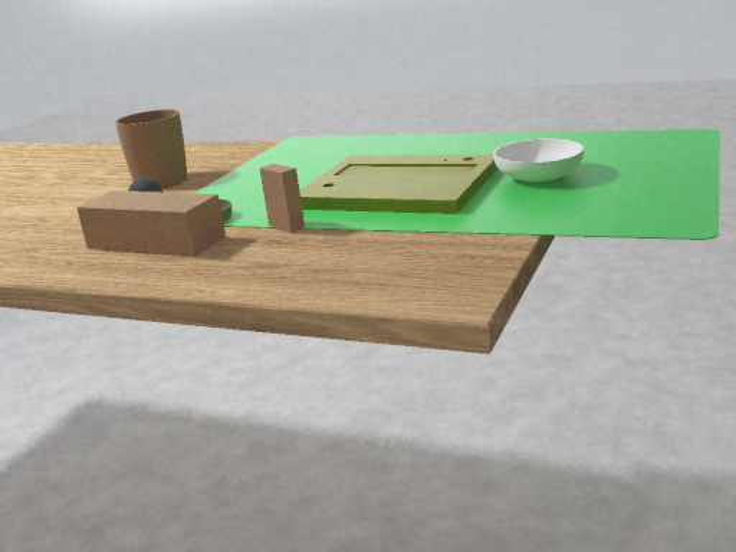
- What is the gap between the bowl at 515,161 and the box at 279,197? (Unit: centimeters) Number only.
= 25
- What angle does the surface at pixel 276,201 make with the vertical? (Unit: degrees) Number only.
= 0
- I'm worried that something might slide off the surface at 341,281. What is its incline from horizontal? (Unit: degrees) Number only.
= 0
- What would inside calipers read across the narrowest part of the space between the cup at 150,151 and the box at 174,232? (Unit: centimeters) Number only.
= 16
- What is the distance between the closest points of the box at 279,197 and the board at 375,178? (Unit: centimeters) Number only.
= 4
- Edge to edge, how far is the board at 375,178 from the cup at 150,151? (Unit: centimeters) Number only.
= 23
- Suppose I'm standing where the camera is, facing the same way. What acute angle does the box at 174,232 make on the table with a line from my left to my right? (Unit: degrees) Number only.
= 25
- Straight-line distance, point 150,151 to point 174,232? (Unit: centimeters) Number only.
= 29
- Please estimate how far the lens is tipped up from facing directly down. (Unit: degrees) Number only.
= 67
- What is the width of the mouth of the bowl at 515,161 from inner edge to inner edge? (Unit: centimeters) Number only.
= 11
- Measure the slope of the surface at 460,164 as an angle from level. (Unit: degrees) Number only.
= 4
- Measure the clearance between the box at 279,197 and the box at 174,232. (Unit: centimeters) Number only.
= 5
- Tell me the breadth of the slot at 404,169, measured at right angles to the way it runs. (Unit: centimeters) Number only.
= 5
